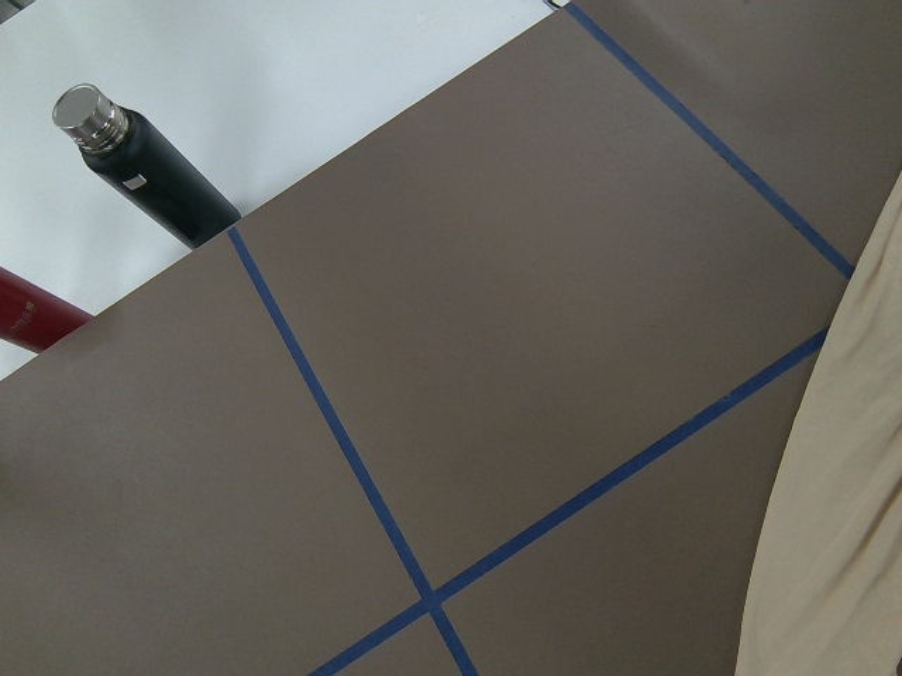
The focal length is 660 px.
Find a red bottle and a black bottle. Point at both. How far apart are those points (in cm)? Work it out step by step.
Red bottle: pixel (35, 317), depth ≈ 65.9 cm
Black bottle: pixel (123, 148), depth ≈ 60.2 cm
Offset in the image plane ≈ 19.3 cm
Depth offset = 65.9 - 60.2 = 5.7 cm
Distance = √(offset in the image plane² + depth offset²) = √(19.3² + 5.7²) = 20.1 cm
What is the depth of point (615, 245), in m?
0.550
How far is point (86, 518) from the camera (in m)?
0.573
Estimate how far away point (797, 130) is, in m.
0.549
